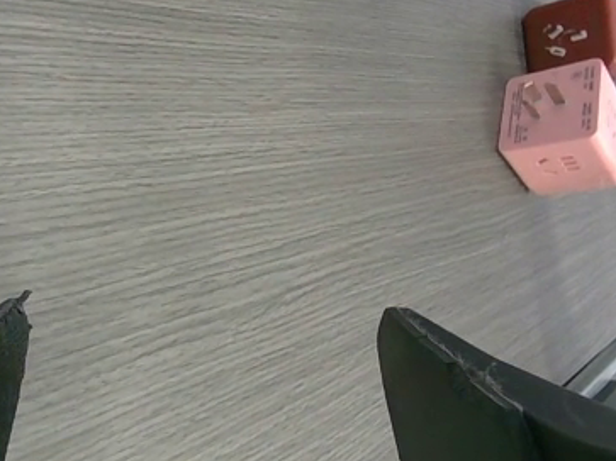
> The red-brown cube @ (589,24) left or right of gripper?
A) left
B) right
B
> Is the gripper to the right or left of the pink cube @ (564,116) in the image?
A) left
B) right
A
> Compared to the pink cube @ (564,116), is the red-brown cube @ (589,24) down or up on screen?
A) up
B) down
A
